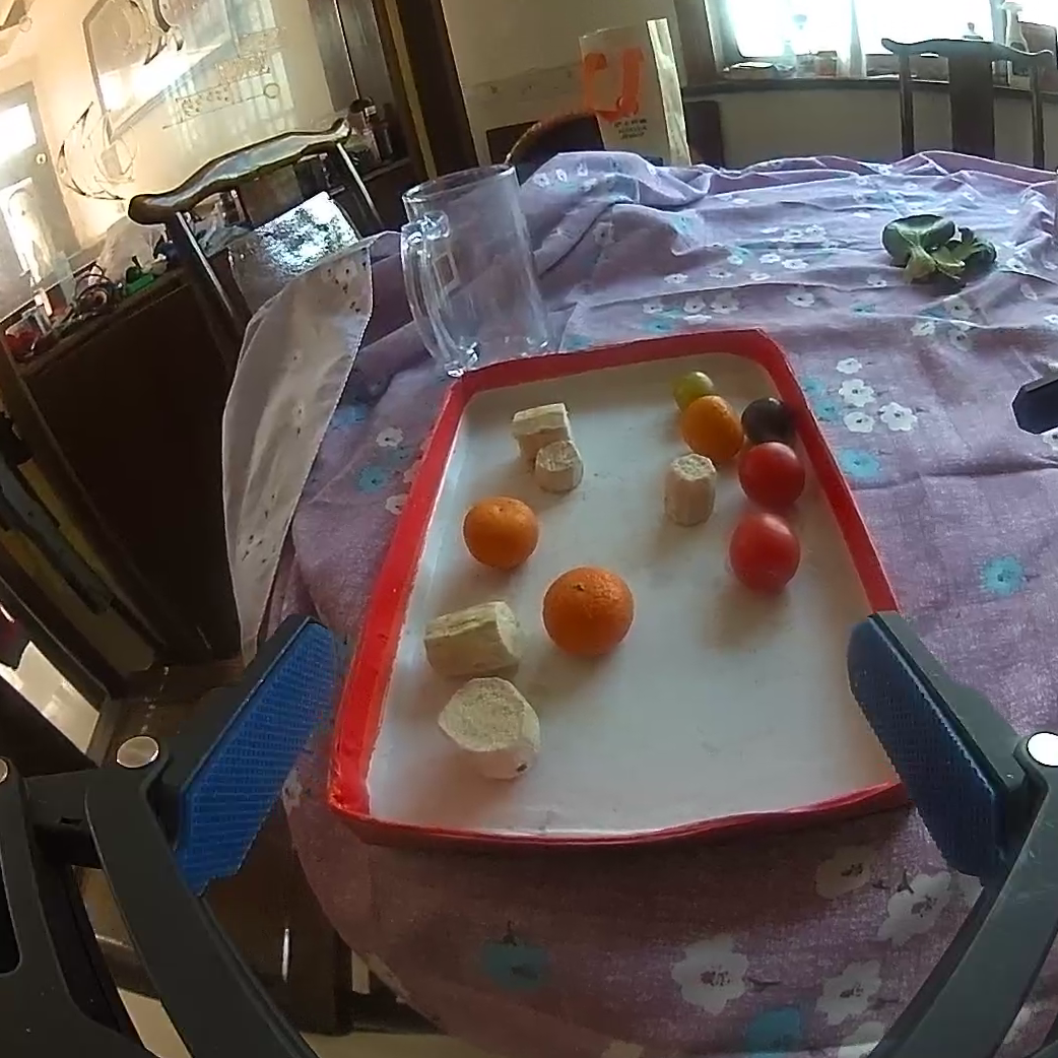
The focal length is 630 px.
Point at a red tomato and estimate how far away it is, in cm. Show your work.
Pixel: (766, 552)
Edges: (747, 587), (781, 519)
Size in pixels = sqrt((781 - 747)^2 + (587 - 519)^2) = 76 px
Physical size ≈ 3.2 cm
Distance from the camera = focal length * physical size / size in pixels = 630 * 3.2 / 76 = 26.5 cm
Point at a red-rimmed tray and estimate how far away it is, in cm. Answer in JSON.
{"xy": [721, 718], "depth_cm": 21.2}
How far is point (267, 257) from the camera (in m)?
0.730
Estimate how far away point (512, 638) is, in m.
0.245
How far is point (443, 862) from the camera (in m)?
0.181
